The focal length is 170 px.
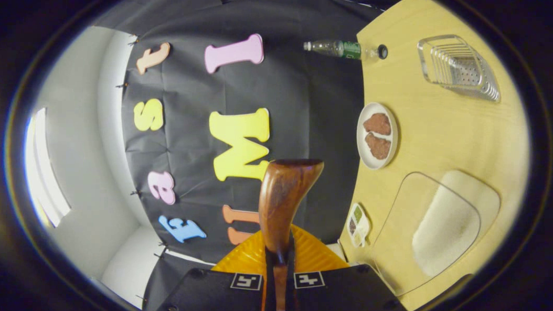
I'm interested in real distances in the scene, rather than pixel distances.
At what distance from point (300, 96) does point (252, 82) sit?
0.699 ft

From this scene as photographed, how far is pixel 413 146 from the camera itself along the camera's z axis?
0.282m

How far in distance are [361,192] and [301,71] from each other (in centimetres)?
59.4

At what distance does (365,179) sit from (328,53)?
494 millimetres

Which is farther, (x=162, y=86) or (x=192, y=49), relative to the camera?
(x=162, y=86)

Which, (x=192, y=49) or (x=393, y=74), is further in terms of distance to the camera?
(x=192, y=49)

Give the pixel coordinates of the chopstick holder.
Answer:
(457, 66)

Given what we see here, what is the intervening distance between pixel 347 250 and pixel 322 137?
62.6 cm

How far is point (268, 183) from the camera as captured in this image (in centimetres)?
9.0

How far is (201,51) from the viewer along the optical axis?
597 millimetres

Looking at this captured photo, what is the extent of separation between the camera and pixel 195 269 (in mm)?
63

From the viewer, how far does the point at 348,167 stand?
70.9cm

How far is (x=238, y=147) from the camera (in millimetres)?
754

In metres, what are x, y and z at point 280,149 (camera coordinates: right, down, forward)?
(0.019, -0.031, 0.727)

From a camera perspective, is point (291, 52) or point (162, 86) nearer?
point (291, 52)

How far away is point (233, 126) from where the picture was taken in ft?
2.394

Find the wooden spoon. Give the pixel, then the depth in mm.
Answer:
(284, 197), 90 mm

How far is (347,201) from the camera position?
751 millimetres

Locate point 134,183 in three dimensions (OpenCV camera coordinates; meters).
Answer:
(-1.032, 0.222, 0.877)
